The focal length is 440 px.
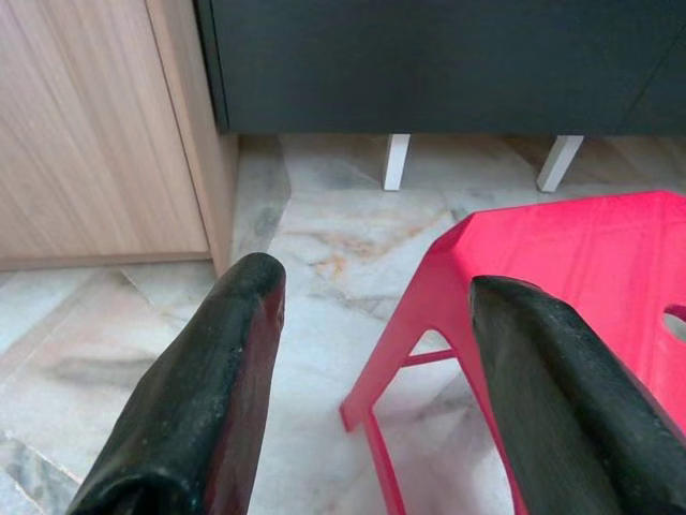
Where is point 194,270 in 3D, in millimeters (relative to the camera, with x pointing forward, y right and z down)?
(812, -278, 24)

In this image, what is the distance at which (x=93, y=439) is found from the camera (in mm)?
610

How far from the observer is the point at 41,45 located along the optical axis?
466mm

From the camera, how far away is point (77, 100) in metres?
0.516

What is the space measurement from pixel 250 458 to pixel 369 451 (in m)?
0.610

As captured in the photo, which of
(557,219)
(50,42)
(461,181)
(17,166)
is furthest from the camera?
(461,181)

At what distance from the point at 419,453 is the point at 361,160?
69.1 cm

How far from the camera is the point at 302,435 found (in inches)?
25.09

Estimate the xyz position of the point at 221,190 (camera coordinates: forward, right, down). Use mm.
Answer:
(768, -216, -119)

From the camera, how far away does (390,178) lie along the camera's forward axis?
3.228 feet

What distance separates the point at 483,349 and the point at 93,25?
53.4 cm

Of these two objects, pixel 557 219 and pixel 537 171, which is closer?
pixel 557 219

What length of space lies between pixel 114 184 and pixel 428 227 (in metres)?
0.604

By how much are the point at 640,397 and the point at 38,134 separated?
0.668m

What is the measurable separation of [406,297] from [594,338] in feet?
1.152

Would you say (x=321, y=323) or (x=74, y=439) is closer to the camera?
(x=74, y=439)

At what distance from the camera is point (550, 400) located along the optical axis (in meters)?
0.065

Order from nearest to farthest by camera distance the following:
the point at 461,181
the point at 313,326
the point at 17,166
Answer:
the point at 17,166, the point at 313,326, the point at 461,181

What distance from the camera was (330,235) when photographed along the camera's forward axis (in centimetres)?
90.7

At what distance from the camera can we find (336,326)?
0.761 m

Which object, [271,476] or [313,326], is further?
[313,326]

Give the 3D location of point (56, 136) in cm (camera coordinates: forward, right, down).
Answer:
(55.0, -36.4, -15.4)

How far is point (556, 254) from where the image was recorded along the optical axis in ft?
1.026
